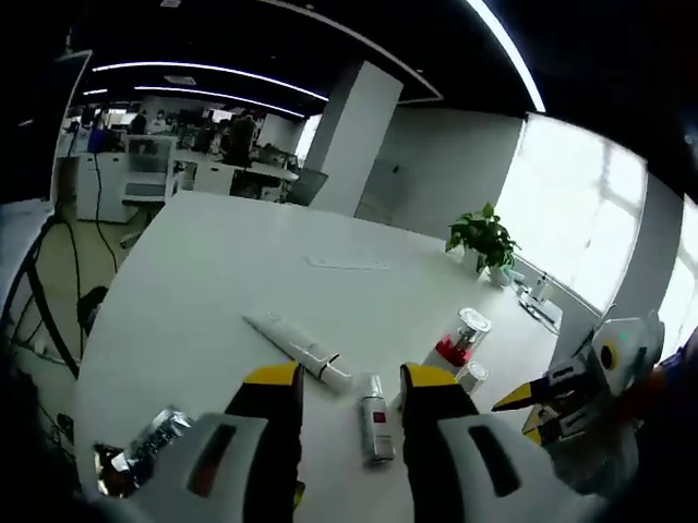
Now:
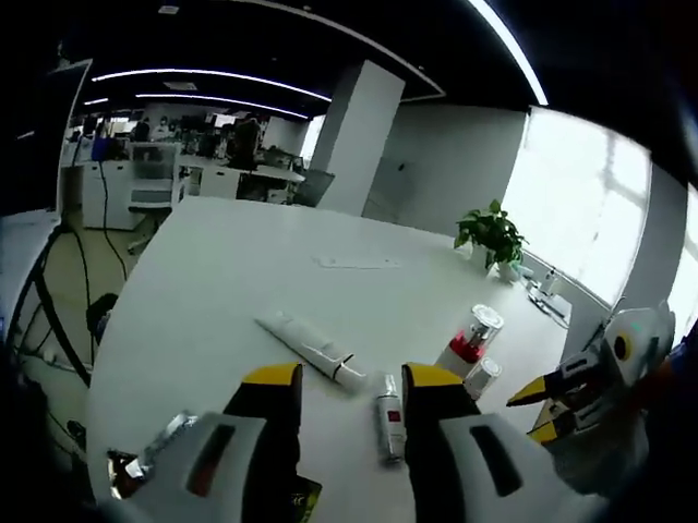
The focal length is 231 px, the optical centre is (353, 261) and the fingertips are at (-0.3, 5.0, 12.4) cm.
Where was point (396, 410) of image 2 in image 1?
[381, 411]
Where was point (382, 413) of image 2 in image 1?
[367, 414]
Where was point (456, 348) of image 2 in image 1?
[442, 351]
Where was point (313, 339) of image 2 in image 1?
[300, 338]
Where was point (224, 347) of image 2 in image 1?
[212, 344]
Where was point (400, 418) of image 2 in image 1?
[386, 420]
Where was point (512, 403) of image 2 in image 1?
[498, 408]
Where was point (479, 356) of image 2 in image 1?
[466, 360]
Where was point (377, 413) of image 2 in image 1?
[362, 414]
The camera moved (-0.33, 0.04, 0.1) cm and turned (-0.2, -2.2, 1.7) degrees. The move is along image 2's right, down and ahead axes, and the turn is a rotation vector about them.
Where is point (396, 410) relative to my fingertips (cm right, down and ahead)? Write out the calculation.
In image 1: (381, 411)
Lens distortion: too large to triangulate
Depth ≈ 21.9 cm
Right of the camera ≈ 4.9 cm
Down from the camera ≈ 16.9 cm
Offset = (right, down, depth) - fingertips = (4.9, 16.9, 21.9) - (-0.3, 5.0, 12.4) = (5.2, 11.9, 9.5) cm
If I closed now, would that point be between the fingertips? no
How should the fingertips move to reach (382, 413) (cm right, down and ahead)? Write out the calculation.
In image 1: (367, 414)
Lens distortion: too large to triangulate
Depth ≈ 21.5 cm
Right of the camera ≈ 3.2 cm
Down from the camera ≈ 16.9 cm
Offset = (right, down, depth) - fingertips = (3.2, 16.9, 21.5) - (-0.3, 5.0, 12.4) = (3.5, 11.9, 9.1) cm
If I closed now, would that point be between the fingertips? no
